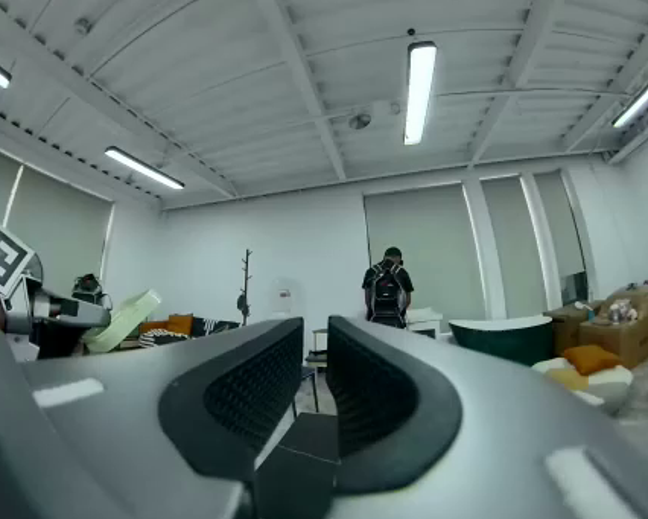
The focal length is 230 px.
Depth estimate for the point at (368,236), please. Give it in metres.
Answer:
The camera depth at the point at (368,236) is 3.29 m.
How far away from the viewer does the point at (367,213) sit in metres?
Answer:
The point at (367,213) has a depth from the camera of 3.33 m.
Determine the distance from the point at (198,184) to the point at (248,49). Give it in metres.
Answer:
distance from the point at (198,184) to the point at (248,49) is roughly 2.77 m
